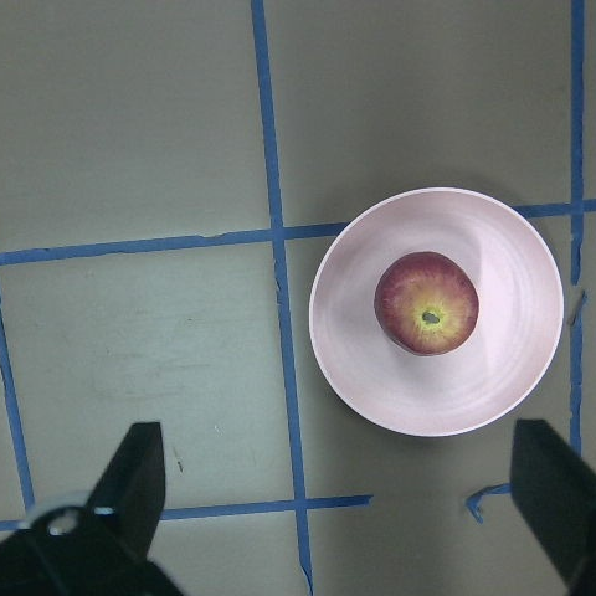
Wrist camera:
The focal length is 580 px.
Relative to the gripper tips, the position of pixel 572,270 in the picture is higher.
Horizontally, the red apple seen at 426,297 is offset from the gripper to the right.
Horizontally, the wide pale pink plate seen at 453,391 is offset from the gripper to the right.
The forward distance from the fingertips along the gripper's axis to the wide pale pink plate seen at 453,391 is 0.313 m.
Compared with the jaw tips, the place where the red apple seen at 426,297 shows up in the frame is higher.
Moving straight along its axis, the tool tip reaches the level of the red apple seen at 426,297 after 0.251 m.
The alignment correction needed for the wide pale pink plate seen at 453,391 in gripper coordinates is 0.114 m right and 0.107 m down.
